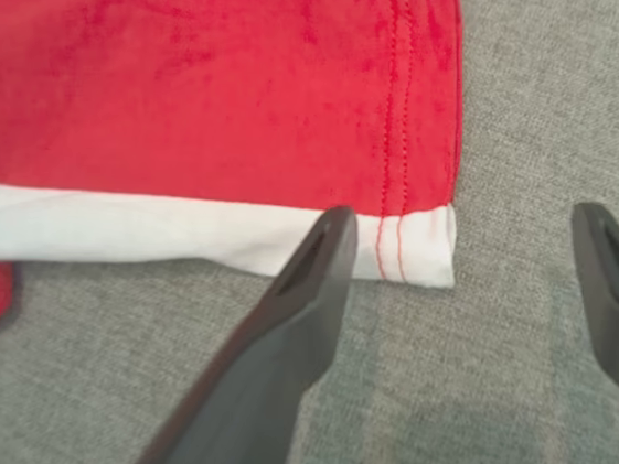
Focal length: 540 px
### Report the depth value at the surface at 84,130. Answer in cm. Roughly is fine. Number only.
15

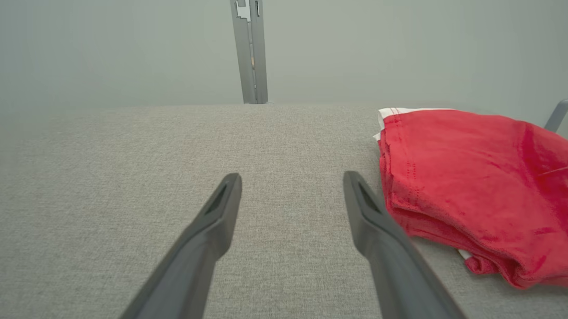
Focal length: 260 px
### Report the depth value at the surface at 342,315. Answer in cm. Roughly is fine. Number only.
16

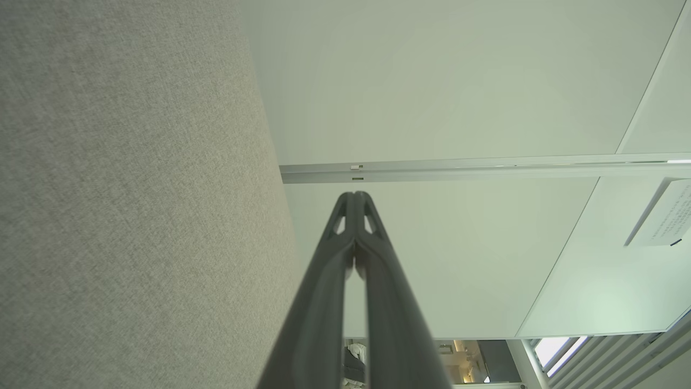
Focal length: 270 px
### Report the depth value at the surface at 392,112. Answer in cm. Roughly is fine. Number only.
67

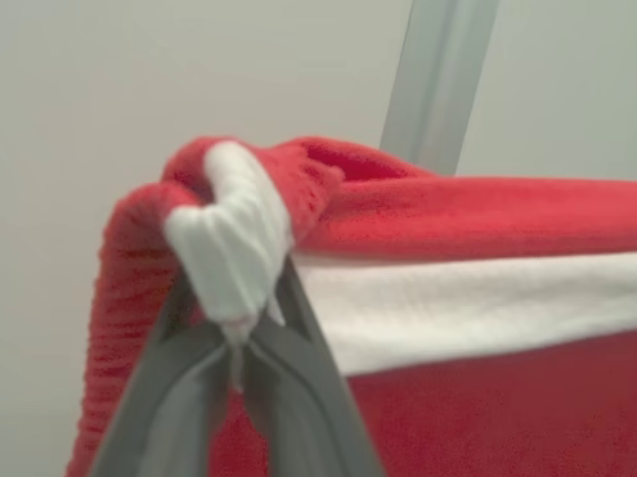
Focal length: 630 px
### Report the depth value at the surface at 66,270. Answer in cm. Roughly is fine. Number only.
35

